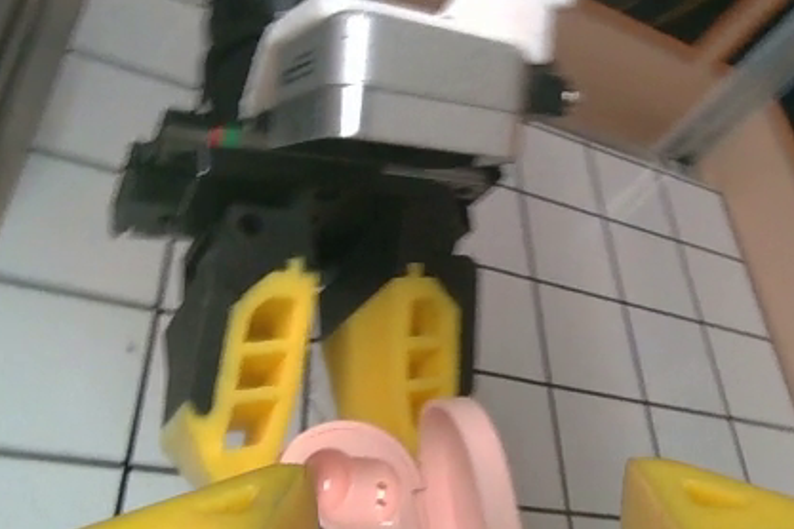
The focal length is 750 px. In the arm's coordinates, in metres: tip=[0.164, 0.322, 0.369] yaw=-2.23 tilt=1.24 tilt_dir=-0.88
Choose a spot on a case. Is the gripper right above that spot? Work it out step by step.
Case: pixel (351, 524)
Spot straight below the gripper: below the image
Error right in the image: about 0.020 m
Error up in the image: about 0.027 m
Image right, in the arm's axes = (cos(yaw), sin(yaw)) = (cos(-2.23), sin(-2.23)) = (-0.612, -0.790)
Image up, in the arm's axes = (-sin(yaw), cos(yaw)) = (0.790, -0.612)
Move = error right * image right + error up * image up = 0.020 * (-0.612, -0.790) + 0.027 * (0.790, -0.612) = (0.009, -0.032) m
New position = tip + move = (0.164, 0.322) + (0.009, -0.032) = (0.173, 0.290) m
Distance to move = sqrt(0.009^2 + (-0.032)^2) = 0.033 m
Lined up (within 0.02 m)? 0.033 >= 0.02, so no
